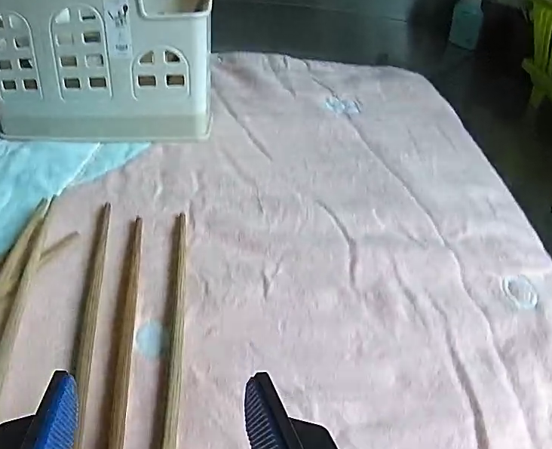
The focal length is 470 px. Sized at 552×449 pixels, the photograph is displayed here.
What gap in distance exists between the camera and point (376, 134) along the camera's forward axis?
0.427 metres

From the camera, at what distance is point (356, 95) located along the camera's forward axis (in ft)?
1.648

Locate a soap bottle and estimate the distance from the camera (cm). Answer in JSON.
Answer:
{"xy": [466, 19], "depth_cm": 89.5}

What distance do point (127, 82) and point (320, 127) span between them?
7.01 inches

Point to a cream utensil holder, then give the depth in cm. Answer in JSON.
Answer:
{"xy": [99, 56], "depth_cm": 32.7}

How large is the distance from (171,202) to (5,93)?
0.193 m

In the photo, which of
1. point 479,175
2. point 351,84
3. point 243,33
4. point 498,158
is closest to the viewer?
point 479,175

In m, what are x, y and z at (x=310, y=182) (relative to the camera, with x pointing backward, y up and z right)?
(-0.345, 0.031, 0.026)

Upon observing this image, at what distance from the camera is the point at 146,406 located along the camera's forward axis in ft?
0.612

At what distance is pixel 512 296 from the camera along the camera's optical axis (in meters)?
0.273

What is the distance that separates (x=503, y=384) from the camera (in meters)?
0.219

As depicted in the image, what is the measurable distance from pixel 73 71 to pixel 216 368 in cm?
26.3

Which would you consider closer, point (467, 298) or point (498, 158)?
point (467, 298)

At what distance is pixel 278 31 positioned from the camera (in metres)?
0.775

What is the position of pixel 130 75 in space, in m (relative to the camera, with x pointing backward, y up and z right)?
(-0.339, 0.119, -0.108)

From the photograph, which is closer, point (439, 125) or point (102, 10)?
point (102, 10)

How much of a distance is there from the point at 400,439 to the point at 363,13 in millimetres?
1073

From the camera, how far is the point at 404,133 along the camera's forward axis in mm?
438

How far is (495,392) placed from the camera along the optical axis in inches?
8.45
